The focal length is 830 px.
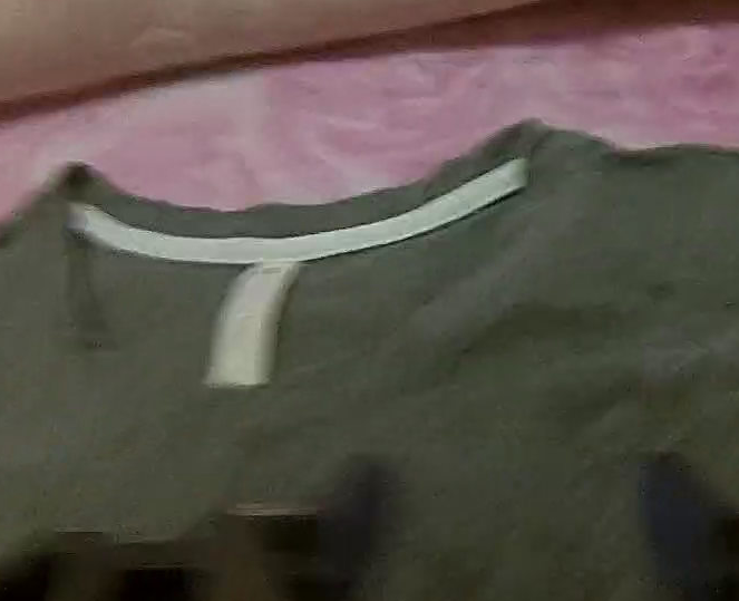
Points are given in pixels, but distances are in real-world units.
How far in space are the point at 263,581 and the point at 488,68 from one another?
25.1cm

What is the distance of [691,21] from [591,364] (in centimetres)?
15.0

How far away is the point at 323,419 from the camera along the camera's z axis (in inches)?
9.25

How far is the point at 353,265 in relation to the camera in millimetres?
264

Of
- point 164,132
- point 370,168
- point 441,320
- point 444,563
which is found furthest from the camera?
point 164,132

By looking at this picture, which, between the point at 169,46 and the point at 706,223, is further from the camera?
the point at 169,46

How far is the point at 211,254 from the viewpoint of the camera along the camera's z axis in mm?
290

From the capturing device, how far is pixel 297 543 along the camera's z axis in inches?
3.89

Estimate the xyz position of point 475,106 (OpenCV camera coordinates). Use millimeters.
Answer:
(37, -69, 291)

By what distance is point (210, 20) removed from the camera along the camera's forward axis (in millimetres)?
352

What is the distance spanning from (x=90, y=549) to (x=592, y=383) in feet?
0.499

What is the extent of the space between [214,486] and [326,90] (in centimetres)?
16.5

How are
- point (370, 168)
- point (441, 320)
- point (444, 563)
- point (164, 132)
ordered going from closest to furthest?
1. point (444, 563)
2. point (441, 320)
3. point (370, 168)
4. point (164, 132)

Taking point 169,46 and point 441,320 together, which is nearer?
point 441,320

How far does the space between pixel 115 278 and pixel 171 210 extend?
0.109 feet

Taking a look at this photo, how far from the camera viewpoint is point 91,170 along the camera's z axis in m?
0.340

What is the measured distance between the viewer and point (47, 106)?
405 millimetres

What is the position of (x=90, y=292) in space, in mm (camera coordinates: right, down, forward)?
(-105, -2, 302)

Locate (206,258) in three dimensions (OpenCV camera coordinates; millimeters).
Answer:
(-57, -14, 290)

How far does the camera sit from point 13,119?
0.410 m

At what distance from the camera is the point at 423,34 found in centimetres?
32.7

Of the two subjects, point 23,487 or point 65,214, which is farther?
point 65,214

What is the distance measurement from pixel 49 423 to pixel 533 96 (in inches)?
8.00
